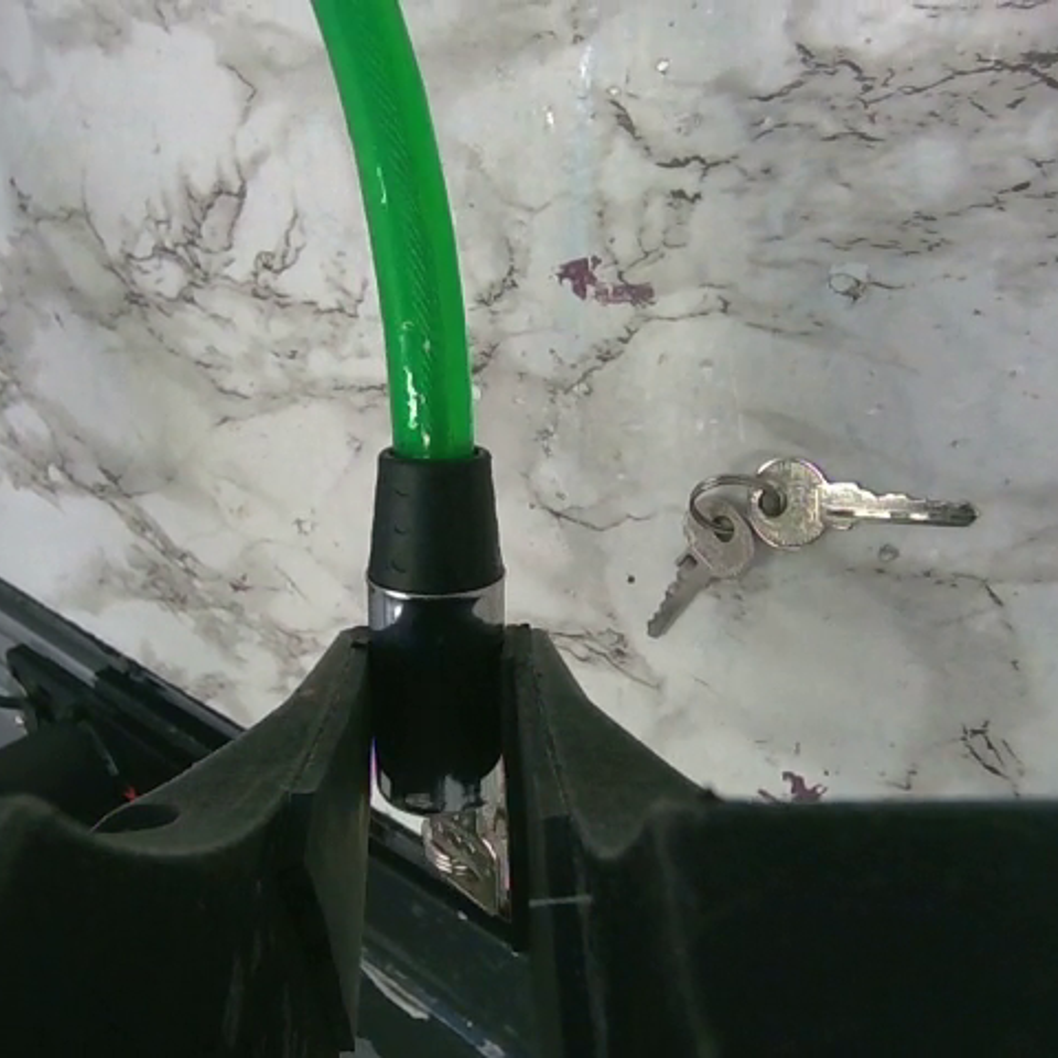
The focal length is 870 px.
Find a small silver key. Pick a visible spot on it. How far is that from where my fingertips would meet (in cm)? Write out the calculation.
Where the fingertips would meet: pixel (455, 648), depth ≈ 14.9 cm
Small silver key: pixel (803, 505), depth ≈ 18.7 cm
Forward = object depth - fingertip depth = 18.7 - 14.9 = 3.8 cm
Right of the fingertips ≈ 7.4 cm
Down from the fingertips ≈ -2.6 cm
Total distance = sqrt(forward^2 + right^2 + down^2) = sqrt(3.8^2 + 7.4^2 + (-2.6)^2) = 8.7 cm
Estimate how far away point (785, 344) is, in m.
0.178
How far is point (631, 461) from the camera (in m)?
0.210
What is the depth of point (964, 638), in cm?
17.6
